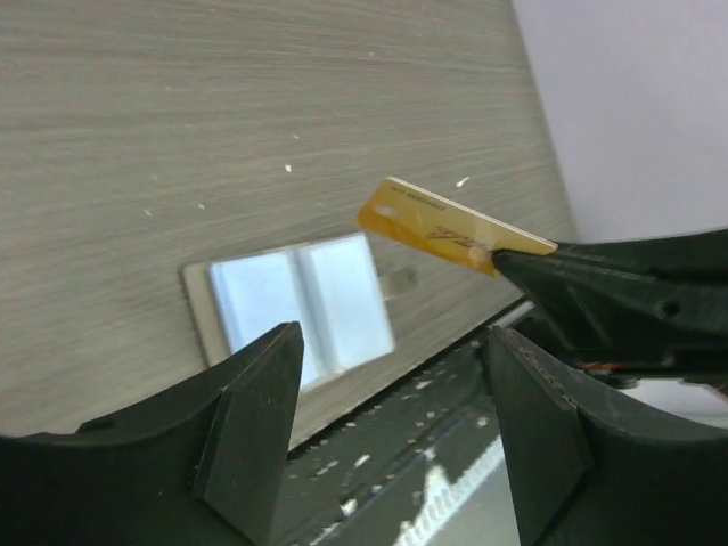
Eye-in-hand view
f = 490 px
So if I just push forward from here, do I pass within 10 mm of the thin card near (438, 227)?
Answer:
Nope
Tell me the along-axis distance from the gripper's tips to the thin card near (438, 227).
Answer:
About 7.8 cm along the axis.
